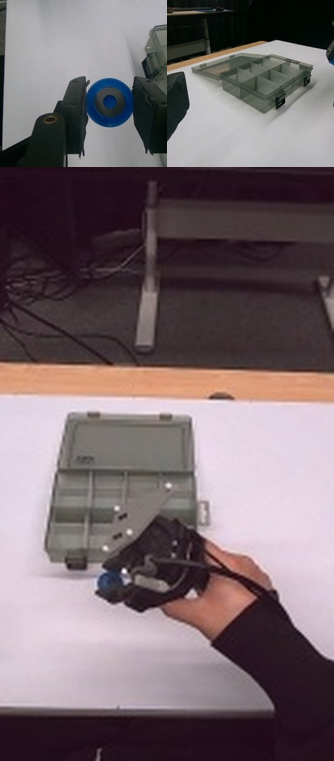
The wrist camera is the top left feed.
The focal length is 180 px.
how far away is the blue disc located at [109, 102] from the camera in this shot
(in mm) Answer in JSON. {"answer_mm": 89}
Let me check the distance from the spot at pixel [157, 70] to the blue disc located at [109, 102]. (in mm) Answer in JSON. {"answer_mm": 119}
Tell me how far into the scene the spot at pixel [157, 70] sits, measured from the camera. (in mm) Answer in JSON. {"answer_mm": 184}
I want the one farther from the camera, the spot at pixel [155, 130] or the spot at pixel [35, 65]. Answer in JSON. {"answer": "spot at pixel [35, 65]"}
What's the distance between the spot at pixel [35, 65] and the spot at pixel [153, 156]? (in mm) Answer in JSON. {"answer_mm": 173}
